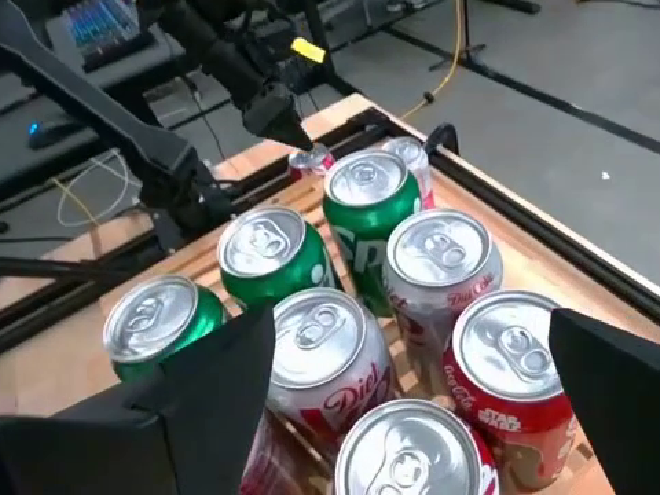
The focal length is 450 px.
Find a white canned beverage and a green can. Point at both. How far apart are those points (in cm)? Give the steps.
White canned beverage: pixel (332, 363), depth ≈ 19.7 cm
Green can: pixel (169, 311), depth ≈ 23.6 cm
Offset across the image ≈ 9.2 cm
Depth offset = 23.6 - 19.7 = 3.9 cm
Distance = sqrt(offset across the image^2 + depth offset^2) = sqrt(9.2^2 + 3.9^2) = 10.0 cm
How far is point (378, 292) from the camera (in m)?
0.313
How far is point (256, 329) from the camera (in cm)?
9.0
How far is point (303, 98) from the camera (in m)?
2.696
